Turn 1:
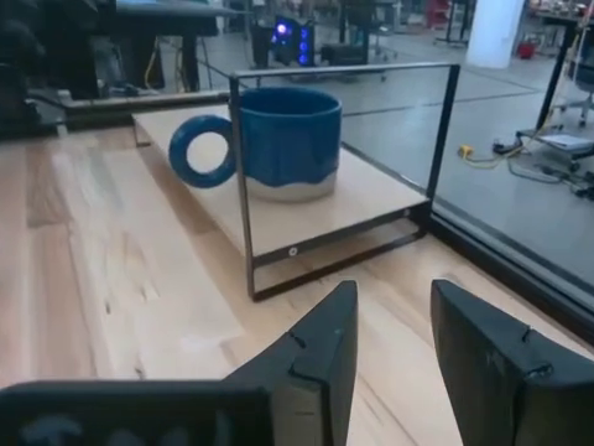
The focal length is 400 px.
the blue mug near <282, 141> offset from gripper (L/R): 8 cm left
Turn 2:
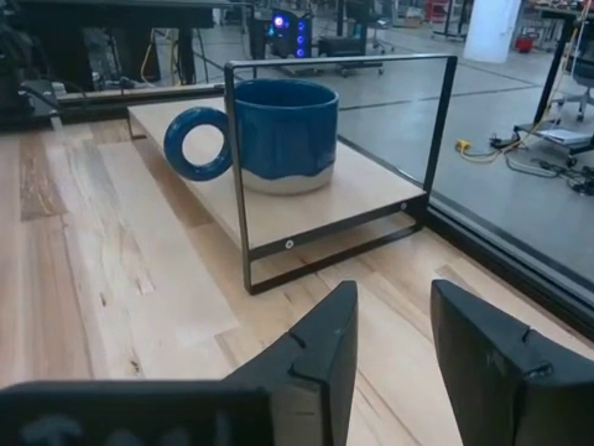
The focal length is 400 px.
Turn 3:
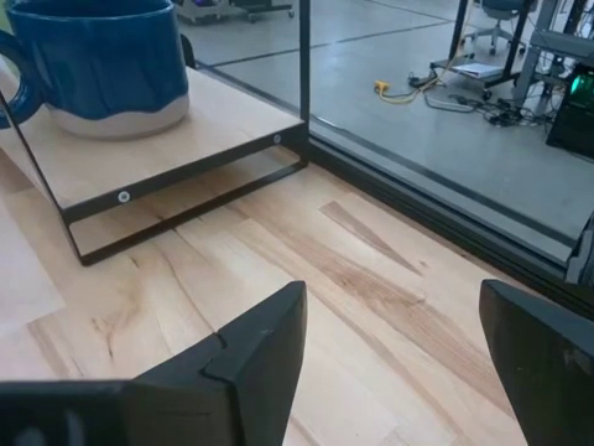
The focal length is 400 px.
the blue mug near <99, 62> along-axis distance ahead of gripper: 20 cm
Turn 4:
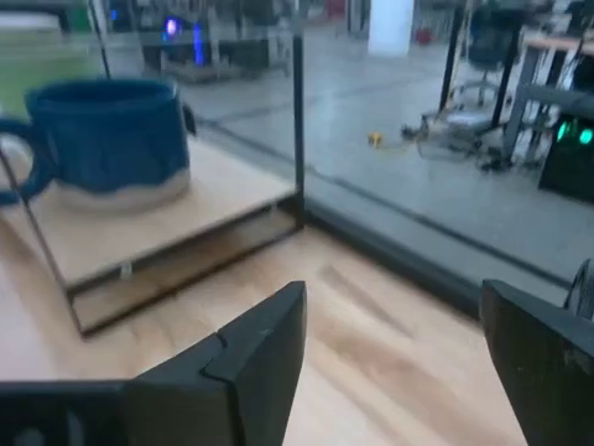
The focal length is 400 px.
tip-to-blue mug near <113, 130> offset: 19 cm left, then 2 cm up, then 20 cm forward
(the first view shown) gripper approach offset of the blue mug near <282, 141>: 26 cm
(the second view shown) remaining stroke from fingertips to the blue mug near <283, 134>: 27 cm
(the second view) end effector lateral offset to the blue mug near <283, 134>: 7 cm left
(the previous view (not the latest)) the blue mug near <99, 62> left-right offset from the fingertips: 19 cm left
